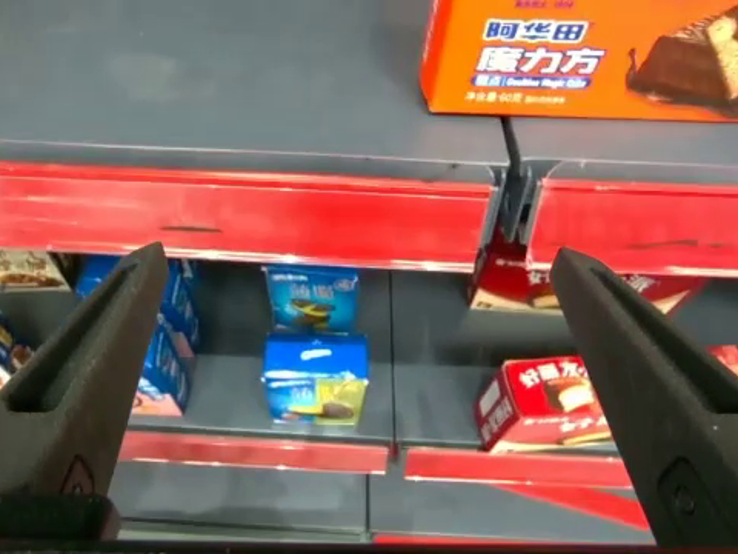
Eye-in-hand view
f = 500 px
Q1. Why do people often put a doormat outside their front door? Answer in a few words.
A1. To wipe dirt off shoes

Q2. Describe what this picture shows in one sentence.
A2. A gripper with two dark fingers faces grey store shelves with red edges, which hold a few colourful packaged snack boxes.

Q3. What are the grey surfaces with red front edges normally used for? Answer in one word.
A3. Storage

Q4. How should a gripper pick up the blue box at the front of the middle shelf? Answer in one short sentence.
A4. Grip it gently by its sides so the packaging isn't crushed.

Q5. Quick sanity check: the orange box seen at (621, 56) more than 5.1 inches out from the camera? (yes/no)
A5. Yes.

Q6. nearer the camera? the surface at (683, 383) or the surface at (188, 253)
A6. The surface at (683, 383), I think.

